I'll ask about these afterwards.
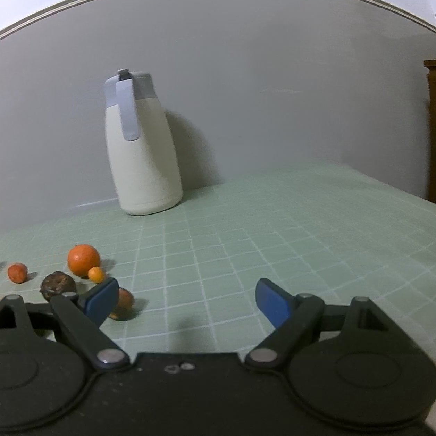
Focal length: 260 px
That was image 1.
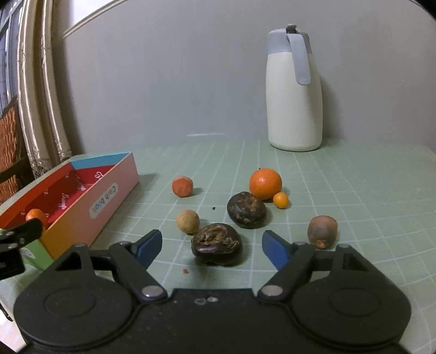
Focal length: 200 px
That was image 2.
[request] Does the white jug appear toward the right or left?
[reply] right
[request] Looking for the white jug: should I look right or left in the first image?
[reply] left
